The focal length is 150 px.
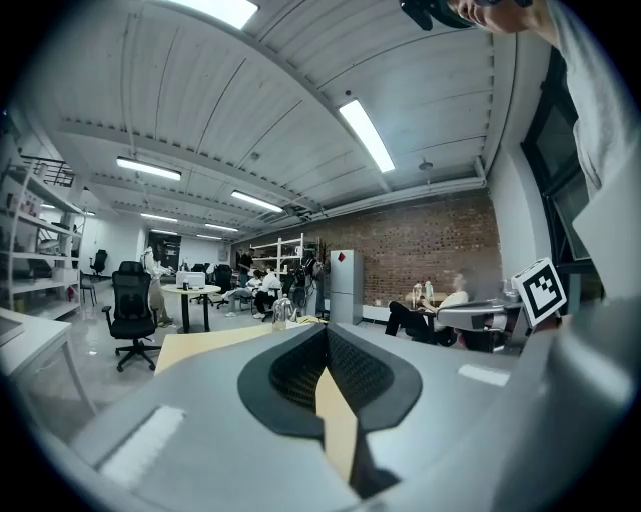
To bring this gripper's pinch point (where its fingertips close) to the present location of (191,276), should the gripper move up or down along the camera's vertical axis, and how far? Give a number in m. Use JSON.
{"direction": "down", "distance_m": 0.299}

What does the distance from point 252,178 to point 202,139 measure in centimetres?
109.5

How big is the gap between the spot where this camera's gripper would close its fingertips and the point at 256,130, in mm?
2325

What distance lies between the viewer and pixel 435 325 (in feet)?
4.04

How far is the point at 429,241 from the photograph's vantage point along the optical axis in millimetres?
2428

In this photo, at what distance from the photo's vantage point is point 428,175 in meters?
2.28

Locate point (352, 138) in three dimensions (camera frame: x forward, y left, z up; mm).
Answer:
(1529, -345, 1364)

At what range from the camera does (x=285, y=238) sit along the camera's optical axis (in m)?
4.88

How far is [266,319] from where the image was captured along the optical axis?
2904 mm

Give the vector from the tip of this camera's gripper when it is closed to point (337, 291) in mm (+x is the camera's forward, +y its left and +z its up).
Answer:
(2760, -264, -700)

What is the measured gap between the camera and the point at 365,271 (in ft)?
10.37

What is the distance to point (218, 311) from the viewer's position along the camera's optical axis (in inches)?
118.94

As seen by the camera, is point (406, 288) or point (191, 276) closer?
point (191, 276)

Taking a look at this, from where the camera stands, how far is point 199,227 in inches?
175.89

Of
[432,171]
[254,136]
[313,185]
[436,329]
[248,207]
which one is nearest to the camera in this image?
[436,329]

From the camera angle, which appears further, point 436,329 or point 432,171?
point 432,171

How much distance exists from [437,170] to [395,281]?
2.21 metres

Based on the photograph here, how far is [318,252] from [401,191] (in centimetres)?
239.0

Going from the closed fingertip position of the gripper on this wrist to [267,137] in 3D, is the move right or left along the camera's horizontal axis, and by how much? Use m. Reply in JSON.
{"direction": "left", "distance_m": 0.747}

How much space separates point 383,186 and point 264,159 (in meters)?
2.12

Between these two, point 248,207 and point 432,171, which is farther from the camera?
point 248,207

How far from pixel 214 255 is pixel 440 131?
6.71 metres

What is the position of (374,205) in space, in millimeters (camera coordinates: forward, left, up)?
(2964, -1056, 984)

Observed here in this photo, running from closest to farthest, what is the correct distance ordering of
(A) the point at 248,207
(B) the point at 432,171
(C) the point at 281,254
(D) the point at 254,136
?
(D) the point at 254,136
(B) the point at 432,171
(A) the point at 248,207
(C) the point at 281,254

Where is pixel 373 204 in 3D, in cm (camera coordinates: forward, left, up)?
(289.5, -101.1, 98.1)

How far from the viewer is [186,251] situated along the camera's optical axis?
4253 mm

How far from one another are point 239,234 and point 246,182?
3432 millimetres
